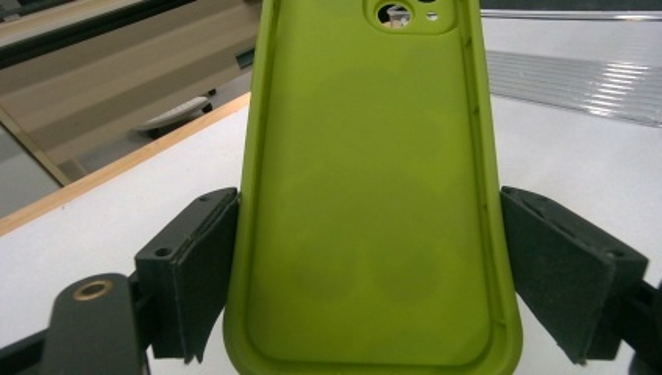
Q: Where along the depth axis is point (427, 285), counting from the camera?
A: 8.7cm
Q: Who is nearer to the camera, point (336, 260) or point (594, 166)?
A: point (336, 260)
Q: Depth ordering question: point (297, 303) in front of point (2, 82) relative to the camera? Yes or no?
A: yes
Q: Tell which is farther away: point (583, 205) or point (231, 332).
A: point (583, 205)
